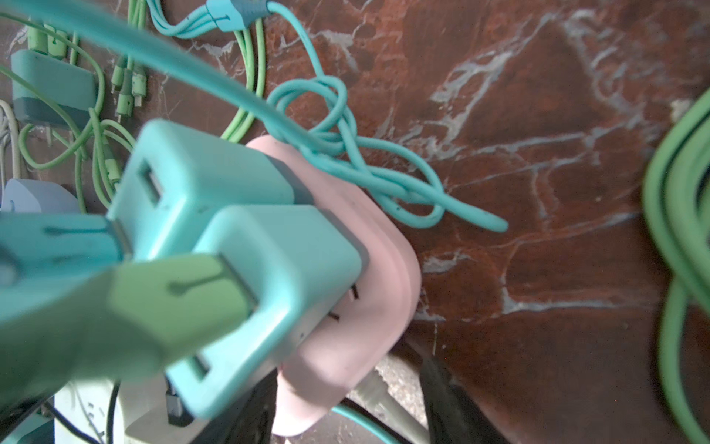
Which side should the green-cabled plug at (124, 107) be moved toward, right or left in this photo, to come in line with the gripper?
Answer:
Right
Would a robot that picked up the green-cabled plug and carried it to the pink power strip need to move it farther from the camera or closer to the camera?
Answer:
Closer
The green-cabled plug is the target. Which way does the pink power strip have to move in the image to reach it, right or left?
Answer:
Left
